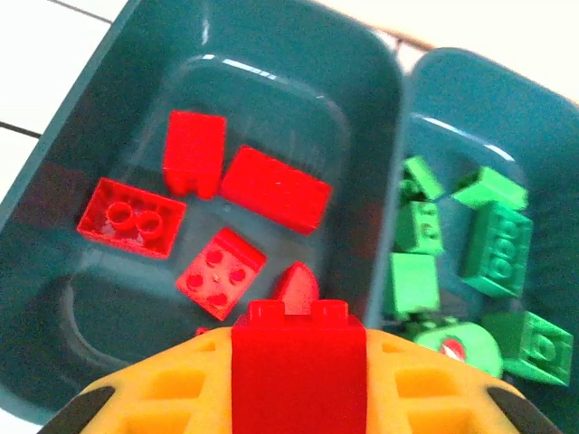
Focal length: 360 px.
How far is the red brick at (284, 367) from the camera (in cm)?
7.3
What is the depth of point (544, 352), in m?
0.217
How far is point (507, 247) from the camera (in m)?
0.256
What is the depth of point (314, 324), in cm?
7.5
